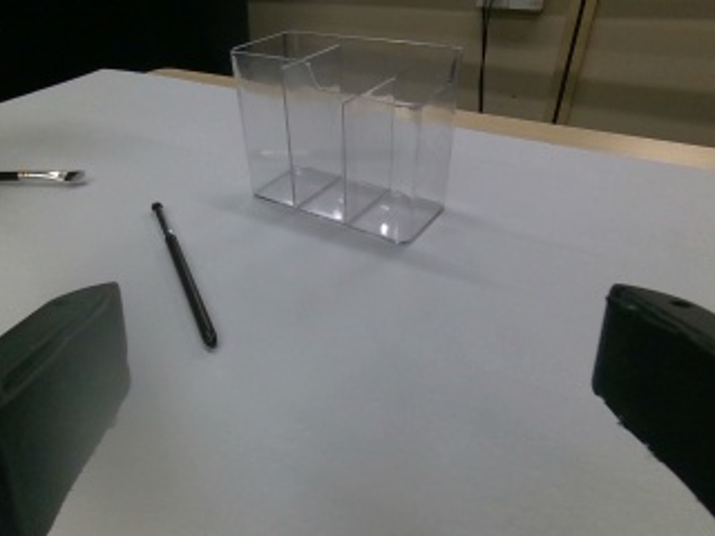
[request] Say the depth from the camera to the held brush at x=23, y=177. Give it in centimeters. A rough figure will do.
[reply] 37
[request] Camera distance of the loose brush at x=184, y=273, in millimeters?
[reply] 265
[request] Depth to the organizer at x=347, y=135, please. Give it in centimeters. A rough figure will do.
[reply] 27
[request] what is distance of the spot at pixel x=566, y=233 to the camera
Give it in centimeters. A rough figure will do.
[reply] 30
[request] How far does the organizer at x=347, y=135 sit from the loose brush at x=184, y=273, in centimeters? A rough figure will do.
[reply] 12
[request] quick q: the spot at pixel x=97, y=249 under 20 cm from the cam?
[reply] No
